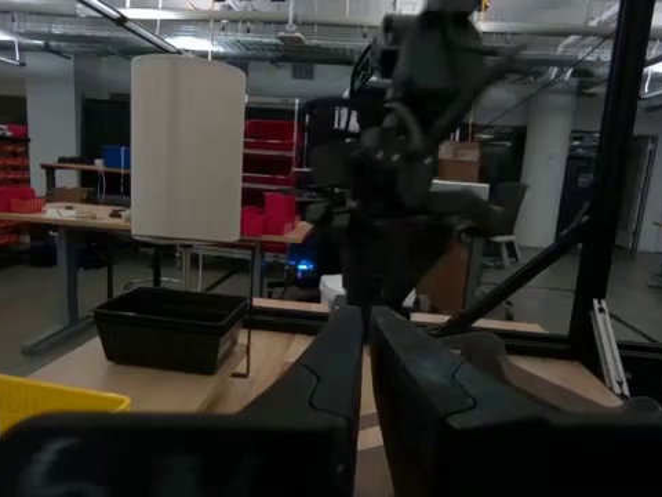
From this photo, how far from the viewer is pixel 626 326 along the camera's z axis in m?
3.182

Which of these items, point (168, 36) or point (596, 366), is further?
point (168, 36)

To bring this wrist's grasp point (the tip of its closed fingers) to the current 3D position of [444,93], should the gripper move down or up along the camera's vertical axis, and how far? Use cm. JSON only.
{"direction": "up", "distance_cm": 13.3}

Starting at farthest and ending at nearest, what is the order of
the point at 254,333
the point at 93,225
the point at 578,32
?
the point at 578,32 > the point at 93,225 > the point at 254,333

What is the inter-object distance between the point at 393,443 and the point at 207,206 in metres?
0.585

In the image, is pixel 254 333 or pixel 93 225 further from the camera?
pixel 93 225

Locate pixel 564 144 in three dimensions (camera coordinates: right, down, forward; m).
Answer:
(2.419, -1.078, 4.601)

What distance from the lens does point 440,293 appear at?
272.9 centimetres

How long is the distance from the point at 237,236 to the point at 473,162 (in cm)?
218.8

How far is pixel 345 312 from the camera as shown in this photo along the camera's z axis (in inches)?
3.94

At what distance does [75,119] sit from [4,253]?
1.639m

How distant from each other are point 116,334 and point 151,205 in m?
0.181

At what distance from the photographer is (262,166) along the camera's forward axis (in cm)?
377.7

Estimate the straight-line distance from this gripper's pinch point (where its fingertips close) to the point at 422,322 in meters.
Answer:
0.773

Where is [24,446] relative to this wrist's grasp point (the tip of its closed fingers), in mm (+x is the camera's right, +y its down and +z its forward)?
(-34, -5, -76)

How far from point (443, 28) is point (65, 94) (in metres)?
5.482

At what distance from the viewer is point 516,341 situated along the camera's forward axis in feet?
2.532

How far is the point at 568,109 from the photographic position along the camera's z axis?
15.012ft

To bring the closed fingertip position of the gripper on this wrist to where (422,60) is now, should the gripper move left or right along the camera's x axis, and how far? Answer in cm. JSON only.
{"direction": "right", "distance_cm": 5.6}

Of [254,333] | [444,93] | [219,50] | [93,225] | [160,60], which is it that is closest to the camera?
[444,93]

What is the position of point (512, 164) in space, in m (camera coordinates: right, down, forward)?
(1.899, -0.874, 4.667)

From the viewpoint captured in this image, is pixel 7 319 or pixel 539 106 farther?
pixel 539 106

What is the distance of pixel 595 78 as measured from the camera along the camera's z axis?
14.894 feet

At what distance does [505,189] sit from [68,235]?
282.9 centimetres

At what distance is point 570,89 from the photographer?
4564 mm

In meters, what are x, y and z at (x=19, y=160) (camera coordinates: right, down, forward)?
(-2.683, -0.756, 3.826)

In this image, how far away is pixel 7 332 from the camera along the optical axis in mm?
2748
